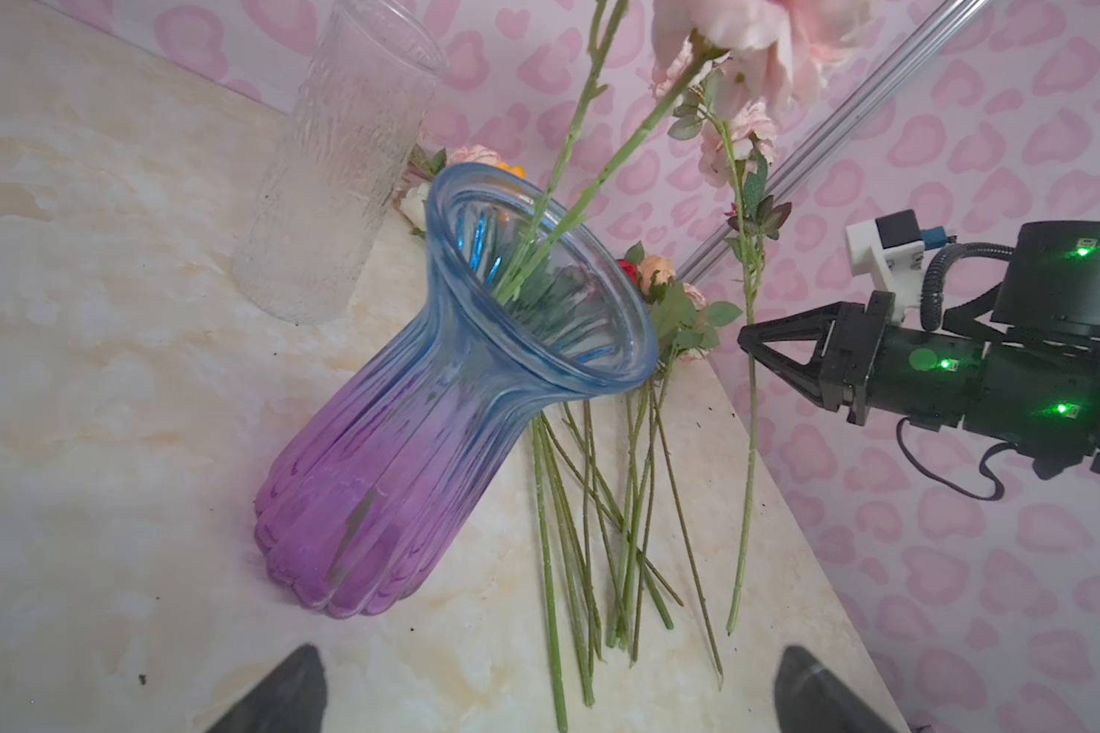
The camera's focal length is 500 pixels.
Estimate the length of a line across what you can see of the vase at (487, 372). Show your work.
Real span ~ 21.5 cm
Edges: (349, 616), (568, 232)
Apparent span = sqrt((568 - 349)**2 + (616 - 232)**2) = 442 px
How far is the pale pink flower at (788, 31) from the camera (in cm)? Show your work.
Real span ~ 6.3 cm
Edges: (653, 31), (861, 31)
Apparent span = 861 - 653 = 208 px
Depth = focal length * real span / apparent span = 500 * 6.3 / 208 = 15.1 cm
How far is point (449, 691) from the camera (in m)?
0.30
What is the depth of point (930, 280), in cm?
35.8
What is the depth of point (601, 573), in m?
0.42
